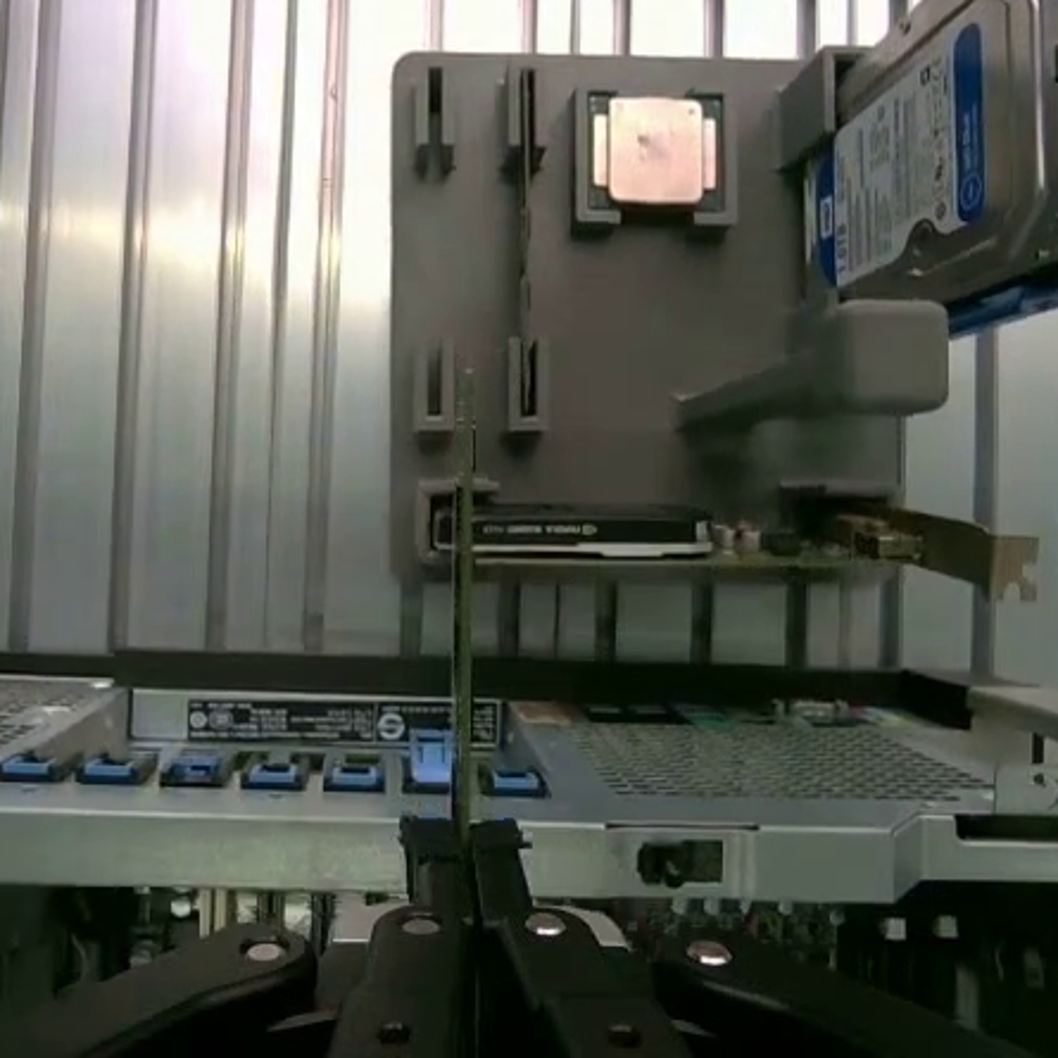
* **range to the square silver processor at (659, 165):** 37.0 centimeters.
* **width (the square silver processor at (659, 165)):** 4.5 centimeters.
